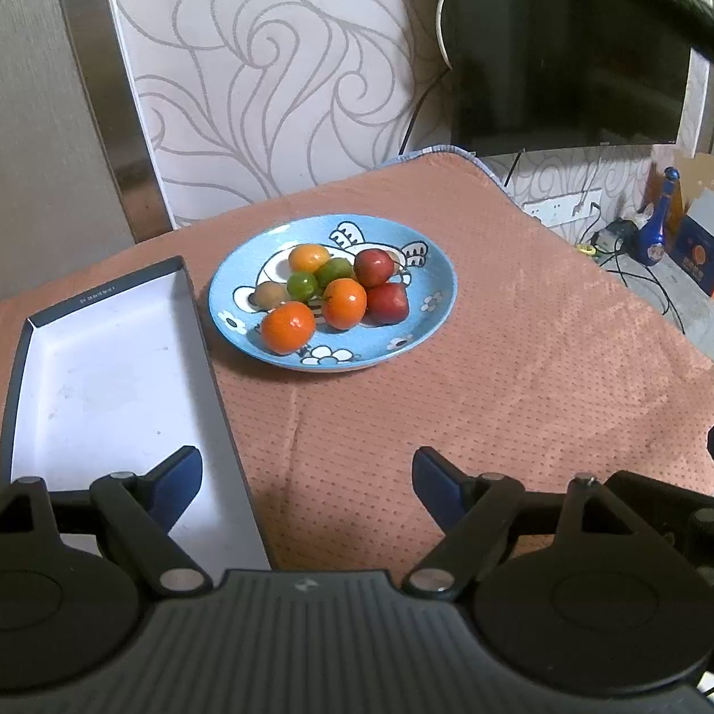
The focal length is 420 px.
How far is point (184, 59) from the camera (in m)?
0.45
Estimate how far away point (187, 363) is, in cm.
33.5
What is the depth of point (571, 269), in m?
0.38
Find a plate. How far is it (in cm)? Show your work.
Pixel: (427, 272)
Edges: (209, 293), (456, 293)
Apparent size = 456 - 209 = 247 px
True size ≈ 20.1 cm
Depth = focal length · true size / apparent size = 420 · 20.1 / 247 = 34.2 cm
